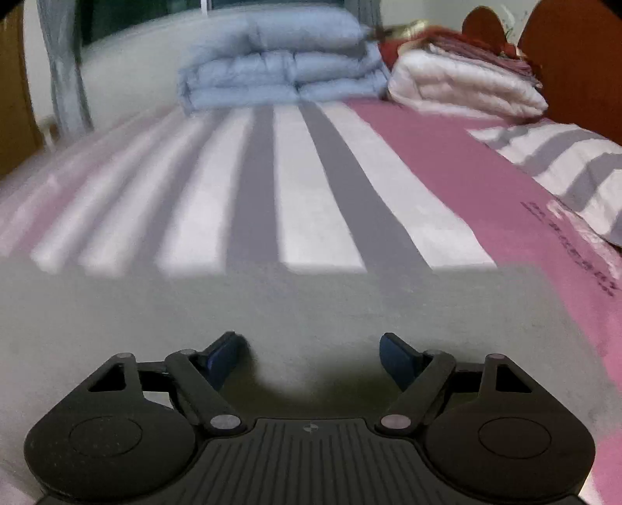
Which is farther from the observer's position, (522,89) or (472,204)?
(522,89)

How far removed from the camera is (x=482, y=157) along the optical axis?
1.204 feet

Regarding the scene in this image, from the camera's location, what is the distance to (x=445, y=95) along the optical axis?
575 millimetres

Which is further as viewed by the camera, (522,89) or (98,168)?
(522,89)

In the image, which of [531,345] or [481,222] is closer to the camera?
[531,345]

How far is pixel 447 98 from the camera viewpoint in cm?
58.0

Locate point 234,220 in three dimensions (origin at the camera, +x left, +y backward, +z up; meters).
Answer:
(0.063, -0.230, 0.040)

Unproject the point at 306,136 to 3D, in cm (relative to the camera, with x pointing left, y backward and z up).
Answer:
(0.8, -38.6, 19.1)

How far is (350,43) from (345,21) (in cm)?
6.2

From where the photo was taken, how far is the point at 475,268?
0.597 feet

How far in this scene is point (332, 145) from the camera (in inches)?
14.12

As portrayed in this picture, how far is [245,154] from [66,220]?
0.245m

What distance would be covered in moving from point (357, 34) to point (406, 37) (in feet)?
0.436

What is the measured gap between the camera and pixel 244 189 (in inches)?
10.57

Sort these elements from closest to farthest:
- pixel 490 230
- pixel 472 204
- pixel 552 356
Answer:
pixel 552 356 < pixel 490 230 < pixel 472 204

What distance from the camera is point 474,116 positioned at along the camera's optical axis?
1.903 feet

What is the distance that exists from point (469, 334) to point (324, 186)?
190mm

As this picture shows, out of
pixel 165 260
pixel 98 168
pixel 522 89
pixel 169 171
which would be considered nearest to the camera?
pixel 165 260

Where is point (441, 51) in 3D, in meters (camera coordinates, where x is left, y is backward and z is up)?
(-0.313, -0.499, 0.527)

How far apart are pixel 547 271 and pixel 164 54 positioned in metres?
1.753

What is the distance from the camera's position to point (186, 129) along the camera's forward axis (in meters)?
0.476

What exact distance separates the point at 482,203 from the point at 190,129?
50.1cm

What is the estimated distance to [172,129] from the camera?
19.29 inches
